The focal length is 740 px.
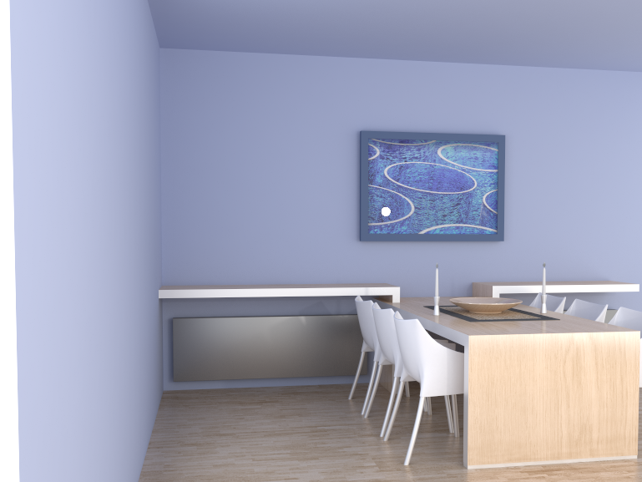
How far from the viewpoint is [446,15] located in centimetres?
493

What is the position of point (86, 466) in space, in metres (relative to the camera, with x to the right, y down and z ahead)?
(-0.68, 0.66, 2.17)

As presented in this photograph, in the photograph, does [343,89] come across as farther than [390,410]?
Yes

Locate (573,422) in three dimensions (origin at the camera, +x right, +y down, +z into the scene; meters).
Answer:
(1.39, 0.99, 3.96)

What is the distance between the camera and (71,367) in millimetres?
1958

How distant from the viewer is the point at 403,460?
4038 millimetres

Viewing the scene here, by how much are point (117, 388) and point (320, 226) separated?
335 centimetres

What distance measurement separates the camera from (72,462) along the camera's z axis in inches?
76.7

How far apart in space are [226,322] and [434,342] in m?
2.36

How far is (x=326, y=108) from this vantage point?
6108 millimetres

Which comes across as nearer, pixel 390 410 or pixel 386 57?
pixel 390 410

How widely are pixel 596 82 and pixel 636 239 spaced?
144 centimetres

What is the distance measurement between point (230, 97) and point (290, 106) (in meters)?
0.48

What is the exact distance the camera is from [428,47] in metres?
5.76

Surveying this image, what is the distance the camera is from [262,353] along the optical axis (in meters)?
5.97

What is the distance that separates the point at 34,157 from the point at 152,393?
3413 millimetres

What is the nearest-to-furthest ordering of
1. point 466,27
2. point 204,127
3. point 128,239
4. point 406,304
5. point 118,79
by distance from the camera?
point 118,79 → point 128,239 → point 466,27 → point 406,304 → point 204,127

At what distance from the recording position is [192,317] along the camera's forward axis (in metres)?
5.90

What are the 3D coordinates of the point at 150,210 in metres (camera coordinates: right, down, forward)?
(-1.08, -0.19, 4.78)

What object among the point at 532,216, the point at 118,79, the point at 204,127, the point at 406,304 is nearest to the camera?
the point at 118,79

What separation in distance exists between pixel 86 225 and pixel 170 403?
3.51m

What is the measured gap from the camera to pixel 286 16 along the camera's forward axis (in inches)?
197

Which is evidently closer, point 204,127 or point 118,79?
point 118,79
